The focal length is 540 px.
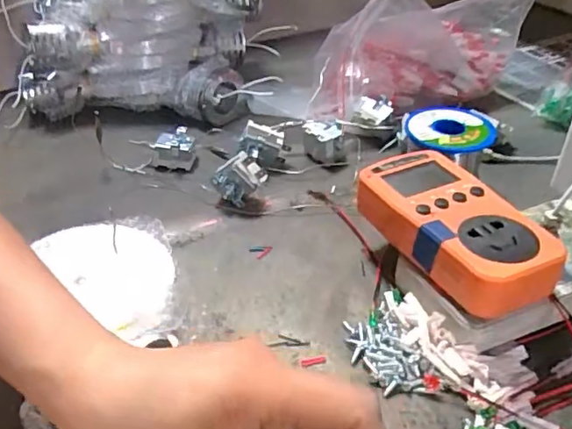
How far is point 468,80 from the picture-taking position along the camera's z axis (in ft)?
1.855

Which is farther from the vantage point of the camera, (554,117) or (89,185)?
(554,117)

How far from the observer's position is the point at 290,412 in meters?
0.191

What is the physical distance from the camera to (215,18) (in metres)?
0.576

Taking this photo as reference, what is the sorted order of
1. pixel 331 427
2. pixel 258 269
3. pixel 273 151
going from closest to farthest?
1. pixel 331 427
2. pixel 258 269
3. pixel 273 151

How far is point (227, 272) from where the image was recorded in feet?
1.323

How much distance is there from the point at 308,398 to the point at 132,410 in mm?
63

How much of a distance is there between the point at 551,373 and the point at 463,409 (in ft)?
0.190

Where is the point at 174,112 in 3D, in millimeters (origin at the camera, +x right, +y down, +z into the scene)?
(-122, -111, 581)

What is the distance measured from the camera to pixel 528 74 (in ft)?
2.137

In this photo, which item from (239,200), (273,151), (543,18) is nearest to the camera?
(239,200)

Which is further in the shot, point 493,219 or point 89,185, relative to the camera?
point 89,185

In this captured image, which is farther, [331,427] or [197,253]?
[197,253]

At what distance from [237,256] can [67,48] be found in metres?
0.299

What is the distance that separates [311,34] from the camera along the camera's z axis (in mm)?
767

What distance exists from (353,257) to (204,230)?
118 mm

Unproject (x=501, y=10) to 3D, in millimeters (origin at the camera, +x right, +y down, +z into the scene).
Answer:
(213, -204, 566)

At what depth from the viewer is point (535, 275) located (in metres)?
0.305

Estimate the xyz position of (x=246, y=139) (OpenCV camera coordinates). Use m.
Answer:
(-0.037, -0.068, 0.485)

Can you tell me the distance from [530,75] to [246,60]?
33.6cm

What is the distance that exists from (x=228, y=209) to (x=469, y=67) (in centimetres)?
29.5

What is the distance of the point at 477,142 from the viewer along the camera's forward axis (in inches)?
16.43

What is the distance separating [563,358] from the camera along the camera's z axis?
33.3cm
